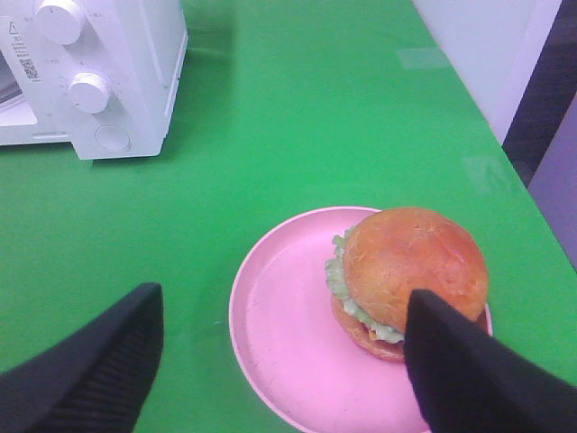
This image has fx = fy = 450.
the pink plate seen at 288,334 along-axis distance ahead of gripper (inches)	8
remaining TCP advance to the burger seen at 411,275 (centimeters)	17
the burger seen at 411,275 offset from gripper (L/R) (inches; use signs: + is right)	+3
